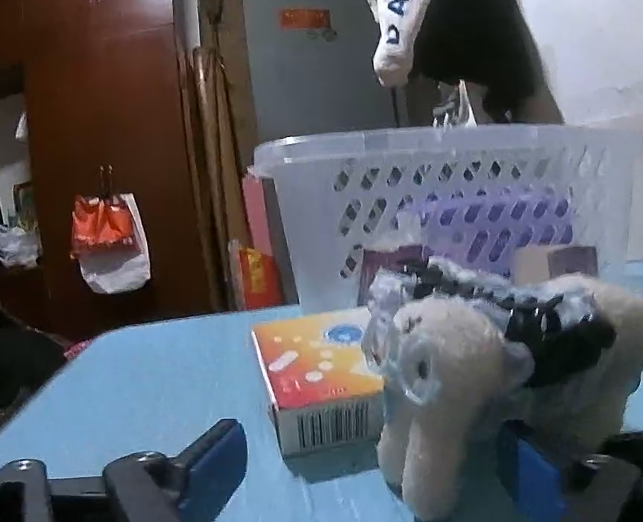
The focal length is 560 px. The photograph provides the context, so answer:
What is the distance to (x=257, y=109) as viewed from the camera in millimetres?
2719

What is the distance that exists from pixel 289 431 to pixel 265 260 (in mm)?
2520

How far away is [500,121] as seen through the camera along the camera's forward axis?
58.73 inches

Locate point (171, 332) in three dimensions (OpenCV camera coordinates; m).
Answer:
(-0.123, 0.057, 0.445)

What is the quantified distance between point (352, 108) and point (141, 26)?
1.142m

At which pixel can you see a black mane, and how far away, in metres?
(561,342), 0.150 metres

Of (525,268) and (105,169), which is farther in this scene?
(105,169)

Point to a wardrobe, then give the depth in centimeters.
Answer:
[101, 110], 234.5 centimeters

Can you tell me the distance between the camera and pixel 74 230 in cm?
232.1

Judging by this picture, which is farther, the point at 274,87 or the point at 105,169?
the point at 274,87

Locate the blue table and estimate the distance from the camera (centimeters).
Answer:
(146, 371), 34.2 centimeters

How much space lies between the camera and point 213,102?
2758mm

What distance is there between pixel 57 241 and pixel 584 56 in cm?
222.4

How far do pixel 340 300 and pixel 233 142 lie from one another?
2.583 meters

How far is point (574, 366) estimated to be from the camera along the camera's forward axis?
0.151 meters

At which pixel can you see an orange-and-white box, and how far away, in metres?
(314, 379), 0.216 metres

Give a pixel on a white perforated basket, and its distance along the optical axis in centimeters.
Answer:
[444,192], 33.9 centimeters

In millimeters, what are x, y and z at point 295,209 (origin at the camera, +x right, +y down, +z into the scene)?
(-16, -32, 344)

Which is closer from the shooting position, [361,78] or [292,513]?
[292,513]

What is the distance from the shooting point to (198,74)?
2735mm

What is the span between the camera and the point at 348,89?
9.173 ft

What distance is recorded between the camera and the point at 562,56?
1.281 meters
